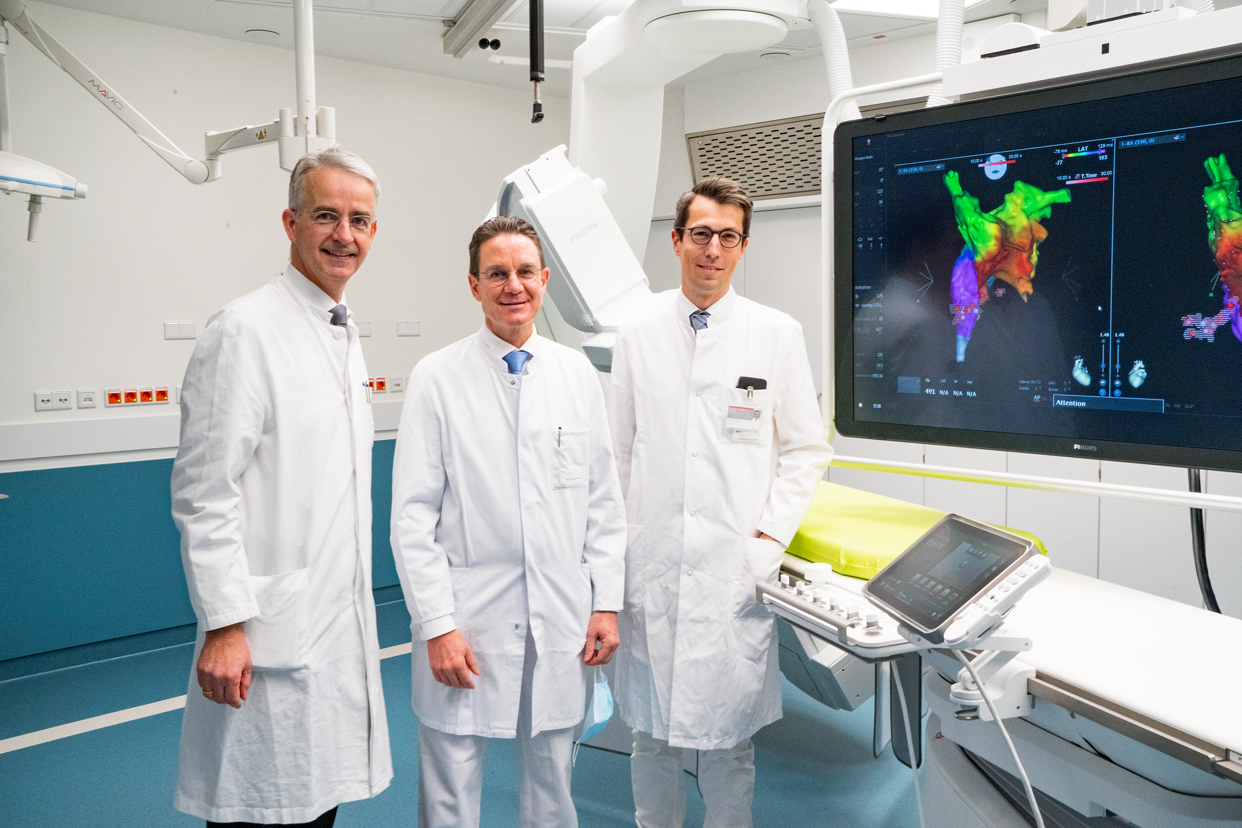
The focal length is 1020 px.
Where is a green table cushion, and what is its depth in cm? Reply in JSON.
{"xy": [866, 529], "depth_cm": 218.8}
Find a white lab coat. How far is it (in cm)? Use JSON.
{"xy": [705, 513], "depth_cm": 223.7}
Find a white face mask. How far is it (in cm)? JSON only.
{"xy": [596, 710], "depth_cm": 239.9}
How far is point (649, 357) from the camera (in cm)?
237.0
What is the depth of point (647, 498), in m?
2.311
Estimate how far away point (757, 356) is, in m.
2.303
